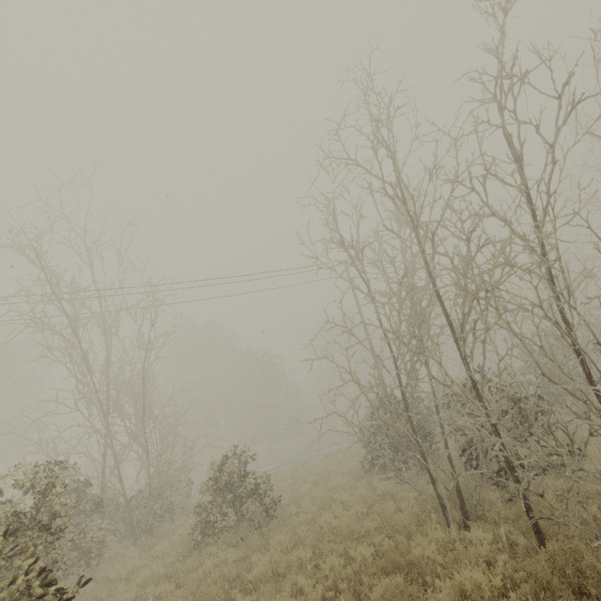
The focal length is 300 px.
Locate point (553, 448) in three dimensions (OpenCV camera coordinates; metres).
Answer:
(3.61, 2.11, 4.28)

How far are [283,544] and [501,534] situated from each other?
17.3 feet

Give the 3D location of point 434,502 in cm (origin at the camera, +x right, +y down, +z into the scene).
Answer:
(398, 602, 895)

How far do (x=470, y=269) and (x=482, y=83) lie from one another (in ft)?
11.2

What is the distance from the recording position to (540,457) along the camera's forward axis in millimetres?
4070

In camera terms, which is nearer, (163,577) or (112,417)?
(163,577)

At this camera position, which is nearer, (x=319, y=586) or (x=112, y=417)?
(x=319, y=586)

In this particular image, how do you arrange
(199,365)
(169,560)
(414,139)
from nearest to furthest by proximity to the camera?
(414,139), (169,560), (199,365)

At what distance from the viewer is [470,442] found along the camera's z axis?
8648 millimetres

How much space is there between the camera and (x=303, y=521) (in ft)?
32.2

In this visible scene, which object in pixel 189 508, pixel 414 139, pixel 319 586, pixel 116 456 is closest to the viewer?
pixel 319 586

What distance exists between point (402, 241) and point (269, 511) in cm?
1032

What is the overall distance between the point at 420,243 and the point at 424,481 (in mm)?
8876

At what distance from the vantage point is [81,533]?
9.16 metres

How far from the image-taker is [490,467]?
991 cm

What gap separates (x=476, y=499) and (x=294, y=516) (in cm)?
603

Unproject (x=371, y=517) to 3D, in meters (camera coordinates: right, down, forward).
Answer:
(2.03, 6.21, 8.59)

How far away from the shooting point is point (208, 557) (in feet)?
30.6

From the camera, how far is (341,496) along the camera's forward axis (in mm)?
10531

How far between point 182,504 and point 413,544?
13556mm

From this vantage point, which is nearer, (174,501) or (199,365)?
(174,501)

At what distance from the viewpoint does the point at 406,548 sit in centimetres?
628
